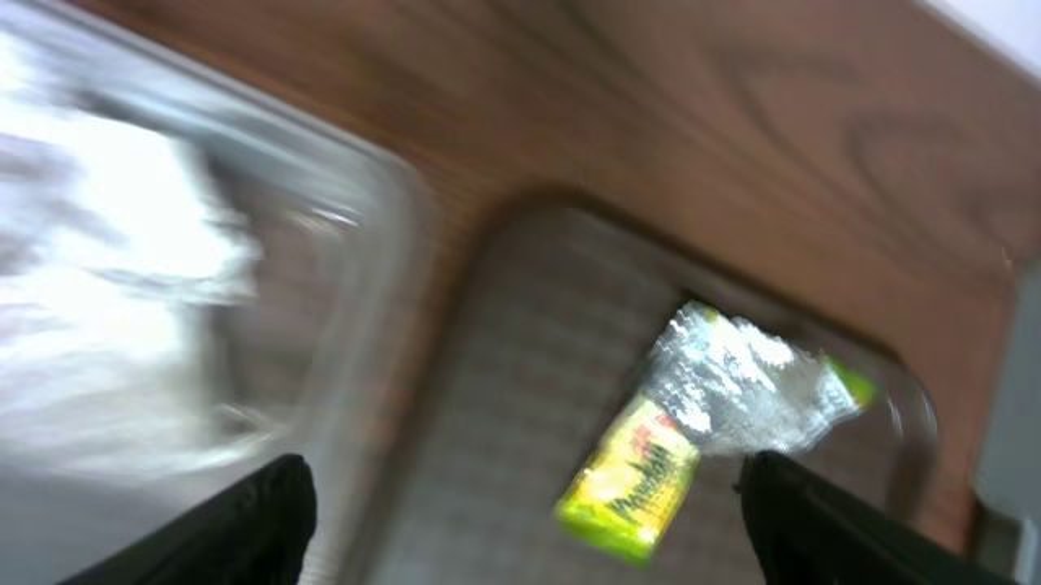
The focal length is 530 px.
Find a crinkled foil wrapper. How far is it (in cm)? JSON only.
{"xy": [753, 395], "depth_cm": 28.8}
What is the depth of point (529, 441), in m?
0.25
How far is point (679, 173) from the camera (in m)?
0.28
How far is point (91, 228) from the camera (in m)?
0.20
